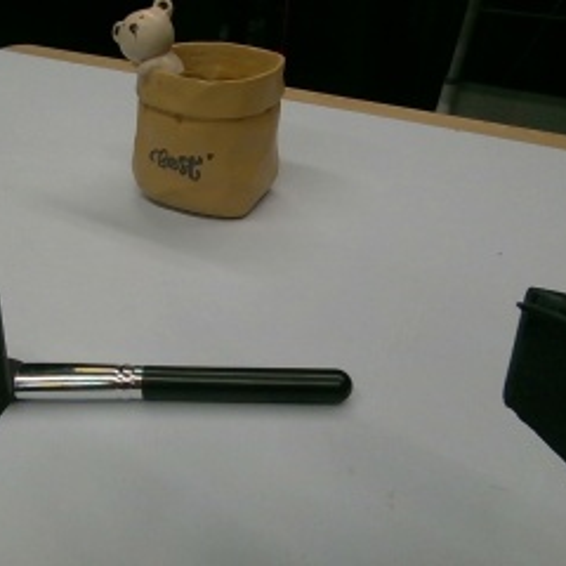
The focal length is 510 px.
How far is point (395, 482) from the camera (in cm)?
15.8
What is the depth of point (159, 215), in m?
0.293
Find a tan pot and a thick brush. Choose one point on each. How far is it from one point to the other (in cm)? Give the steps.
Tan pot: at (213, 130), depth ≈ 25.4 cm
Thick brush: at (182, 385), depth ≈ 17.9 cm
Offset in the image plane ≈ 11.2 cm
Depth offset = 25.4 - 17.9 = 7.5 cm
Distance = sqrt(offset in the image plane^2 + depth offset^2) = sqrt(11.2^2 + 7.5^2) = 13.5 cm
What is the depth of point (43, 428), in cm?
17.7
